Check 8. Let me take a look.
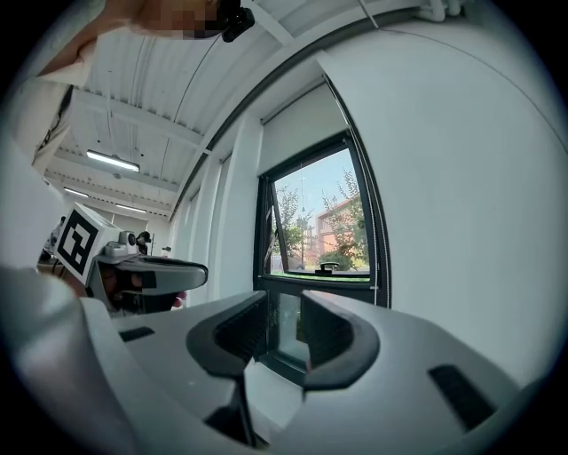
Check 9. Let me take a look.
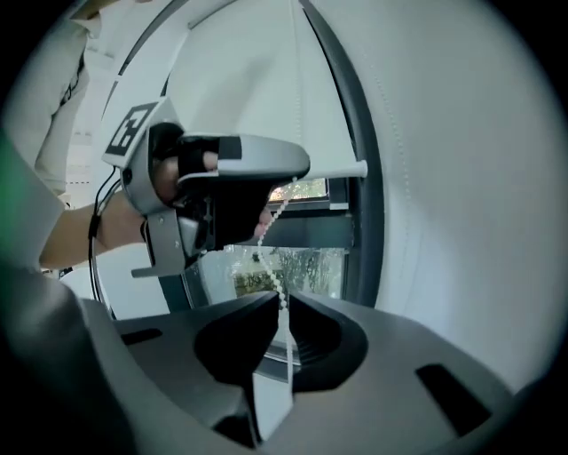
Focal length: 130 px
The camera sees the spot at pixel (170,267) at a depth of 0.091 m.
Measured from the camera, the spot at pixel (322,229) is 0.256 m away.
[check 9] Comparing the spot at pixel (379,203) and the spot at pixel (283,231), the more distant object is the spot at pixel (283,231).
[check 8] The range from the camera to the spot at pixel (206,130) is 1.488 m.
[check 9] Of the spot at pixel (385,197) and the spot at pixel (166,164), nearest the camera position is the spot at pixel (166,164).
